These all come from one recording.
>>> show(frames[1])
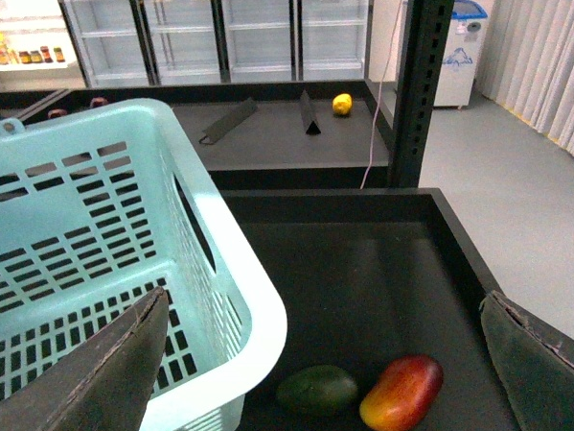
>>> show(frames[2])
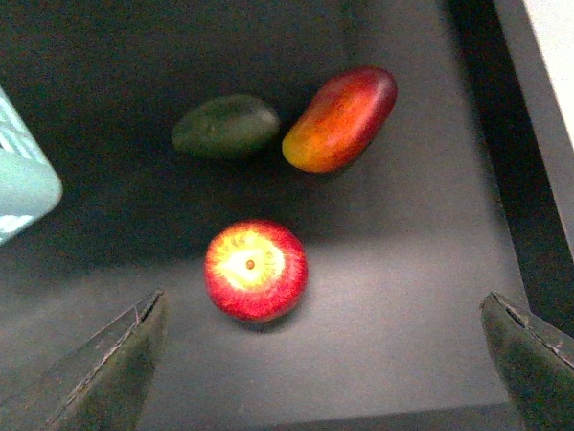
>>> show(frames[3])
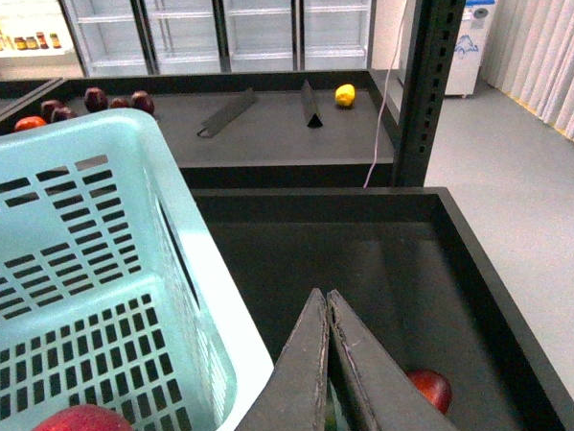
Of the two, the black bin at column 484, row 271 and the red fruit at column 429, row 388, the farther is the black bin.
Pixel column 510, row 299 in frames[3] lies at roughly 535 millimetres from the camera.
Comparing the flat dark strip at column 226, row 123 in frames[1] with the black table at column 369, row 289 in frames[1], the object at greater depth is the flat dark strip.
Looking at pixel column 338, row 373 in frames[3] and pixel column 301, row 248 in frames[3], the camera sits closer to pixel column 338, row 373 in frames[3].
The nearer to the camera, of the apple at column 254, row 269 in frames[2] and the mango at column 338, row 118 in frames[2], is the apple.
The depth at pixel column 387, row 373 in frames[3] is 68 millimetres.
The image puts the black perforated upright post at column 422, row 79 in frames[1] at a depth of 692 millimetres.
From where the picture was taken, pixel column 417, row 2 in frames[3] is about 614 millimetres away.
